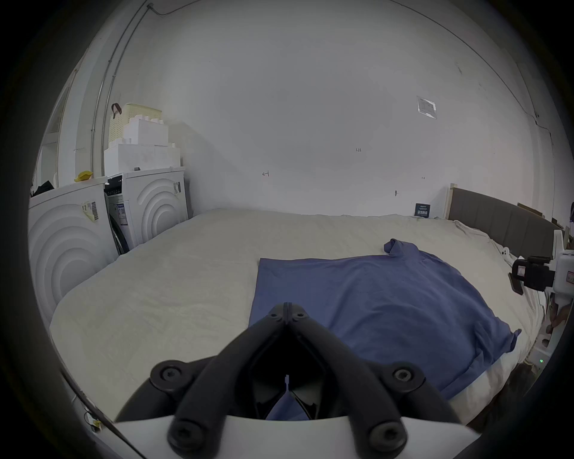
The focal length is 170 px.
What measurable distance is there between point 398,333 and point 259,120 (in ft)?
4.176

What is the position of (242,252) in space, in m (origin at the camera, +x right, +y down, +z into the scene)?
(-0.148, 0.073, 0.550)

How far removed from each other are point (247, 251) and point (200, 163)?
948 millimetres

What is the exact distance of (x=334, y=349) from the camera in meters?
0.061

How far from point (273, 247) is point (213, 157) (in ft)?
2.994

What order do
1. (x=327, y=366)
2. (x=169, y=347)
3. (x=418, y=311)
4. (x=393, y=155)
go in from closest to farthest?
(x=327, y=366)
(x=169, y=347)
(x=418, y=311)
(x=393, y=155)

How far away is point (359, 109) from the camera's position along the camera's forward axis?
3.024ft

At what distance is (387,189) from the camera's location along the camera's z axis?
1098 millimetres

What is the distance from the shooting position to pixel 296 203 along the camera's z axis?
3.836 feet

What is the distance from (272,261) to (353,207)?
875 mm

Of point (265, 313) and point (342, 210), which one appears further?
point (342, 210)

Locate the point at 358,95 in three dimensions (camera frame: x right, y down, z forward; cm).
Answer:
(50.1, -94.9, 88.3)

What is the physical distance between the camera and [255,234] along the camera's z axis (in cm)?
71.2

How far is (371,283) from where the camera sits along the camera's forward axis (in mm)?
389

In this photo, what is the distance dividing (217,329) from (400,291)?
42.5 centimetres

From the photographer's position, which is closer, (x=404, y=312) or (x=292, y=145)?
(x=404, y=312)

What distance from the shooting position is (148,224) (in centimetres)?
70.9

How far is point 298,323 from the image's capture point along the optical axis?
0.084 metres

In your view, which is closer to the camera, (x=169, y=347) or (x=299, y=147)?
(x=169, y=347)

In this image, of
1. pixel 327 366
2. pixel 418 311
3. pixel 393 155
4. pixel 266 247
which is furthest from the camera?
pixel 393 155

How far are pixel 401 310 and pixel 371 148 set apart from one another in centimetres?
109.4

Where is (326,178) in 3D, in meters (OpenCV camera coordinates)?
(0.261, -0.353, 1.102)

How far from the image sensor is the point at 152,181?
0.713 meters
